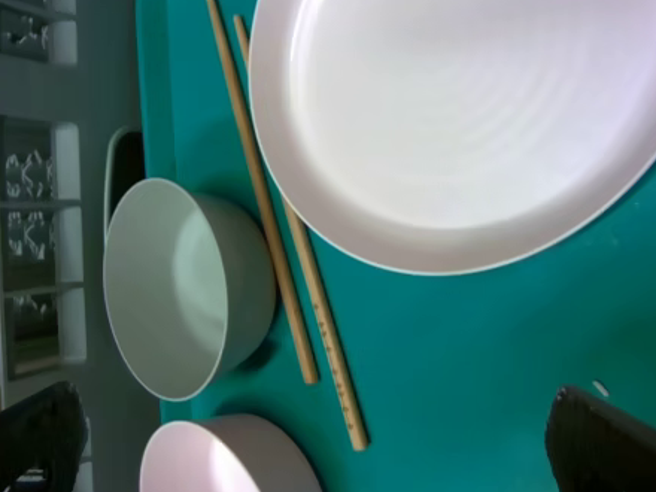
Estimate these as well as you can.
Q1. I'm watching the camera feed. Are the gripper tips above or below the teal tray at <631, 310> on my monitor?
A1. below

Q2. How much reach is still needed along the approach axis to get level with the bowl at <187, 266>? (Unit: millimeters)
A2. 207 millimeters

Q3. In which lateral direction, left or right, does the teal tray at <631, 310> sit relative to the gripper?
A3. right

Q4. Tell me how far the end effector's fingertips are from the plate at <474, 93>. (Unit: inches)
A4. 5.9 inches

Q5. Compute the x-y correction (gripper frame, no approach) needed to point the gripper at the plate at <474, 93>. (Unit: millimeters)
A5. 64 millimeters to the right / 41 millimeters up

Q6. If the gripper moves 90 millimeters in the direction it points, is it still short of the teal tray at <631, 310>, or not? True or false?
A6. false

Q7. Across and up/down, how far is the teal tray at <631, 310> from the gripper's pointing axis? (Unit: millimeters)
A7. 110 millimeters to the right / 23 millimeters down

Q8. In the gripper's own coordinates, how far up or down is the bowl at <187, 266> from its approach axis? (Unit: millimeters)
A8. 81 millimeters down

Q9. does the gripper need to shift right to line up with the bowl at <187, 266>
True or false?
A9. false

